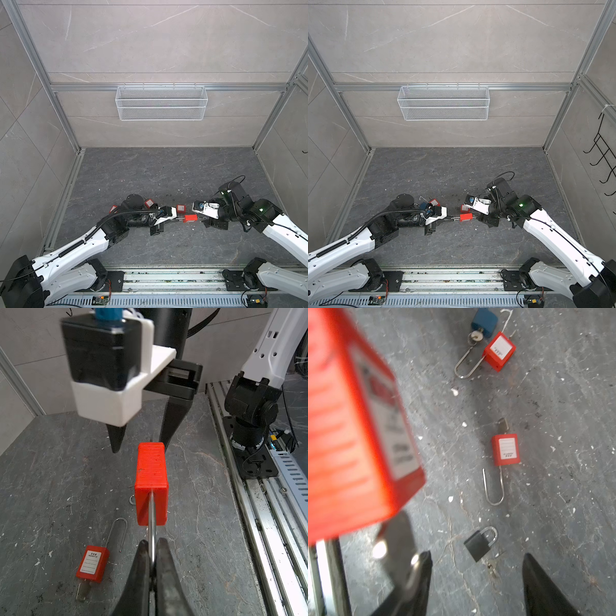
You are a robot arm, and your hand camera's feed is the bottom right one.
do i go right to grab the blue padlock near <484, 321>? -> Yes
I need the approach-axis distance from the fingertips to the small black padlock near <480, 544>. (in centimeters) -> That'd be 11.8 cm.
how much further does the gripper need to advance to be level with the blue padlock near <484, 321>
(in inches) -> 11.8 in more.
